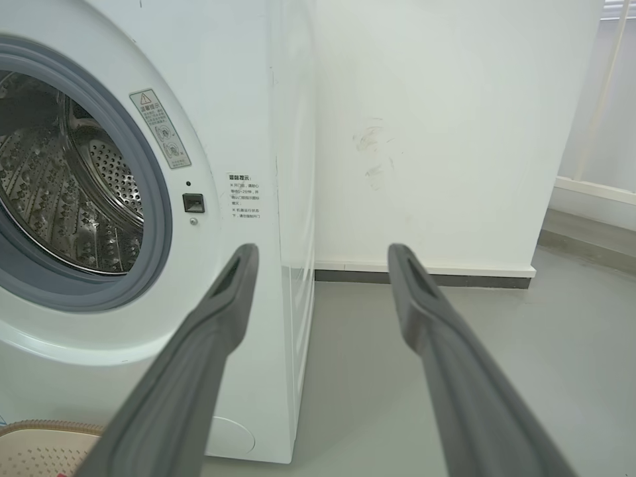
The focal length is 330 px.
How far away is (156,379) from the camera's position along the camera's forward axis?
0.066m

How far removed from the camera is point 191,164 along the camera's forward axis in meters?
0.349

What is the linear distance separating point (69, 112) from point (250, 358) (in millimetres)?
698

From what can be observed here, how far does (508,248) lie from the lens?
39.47 inches

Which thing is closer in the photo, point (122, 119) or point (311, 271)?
point (122, 119)

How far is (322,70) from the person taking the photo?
0.825 meters

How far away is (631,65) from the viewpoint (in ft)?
3.760

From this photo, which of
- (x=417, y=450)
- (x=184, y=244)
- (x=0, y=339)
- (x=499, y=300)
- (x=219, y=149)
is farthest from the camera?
(x=499, y=300)

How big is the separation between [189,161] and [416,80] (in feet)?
2.298

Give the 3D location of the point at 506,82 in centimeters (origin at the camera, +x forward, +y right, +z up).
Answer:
(81.8, 48.1, 39.9)

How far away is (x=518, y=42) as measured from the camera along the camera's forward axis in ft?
2.548

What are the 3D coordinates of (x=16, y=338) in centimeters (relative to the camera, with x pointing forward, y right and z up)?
(47.5, -45.2, -15.1)

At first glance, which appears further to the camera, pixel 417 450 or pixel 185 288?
pixel 417 450

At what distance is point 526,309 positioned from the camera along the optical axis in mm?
966

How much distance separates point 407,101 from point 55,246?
88.0 cm

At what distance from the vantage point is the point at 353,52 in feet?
2.674

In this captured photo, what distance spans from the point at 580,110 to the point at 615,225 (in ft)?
1.755

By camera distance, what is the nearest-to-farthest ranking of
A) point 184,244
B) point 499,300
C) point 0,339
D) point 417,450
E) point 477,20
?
point 184,244
point 0,339
point 417,450
point 477,20
point 499,300

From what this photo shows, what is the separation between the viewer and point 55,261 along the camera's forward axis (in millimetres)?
525

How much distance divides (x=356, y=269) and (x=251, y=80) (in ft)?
2.717

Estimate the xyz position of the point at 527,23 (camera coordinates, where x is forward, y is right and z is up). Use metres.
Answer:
(0.759, 0.504, 0.518)

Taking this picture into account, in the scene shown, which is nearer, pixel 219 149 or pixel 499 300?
pixel 219 149

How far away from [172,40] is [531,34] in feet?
2.855
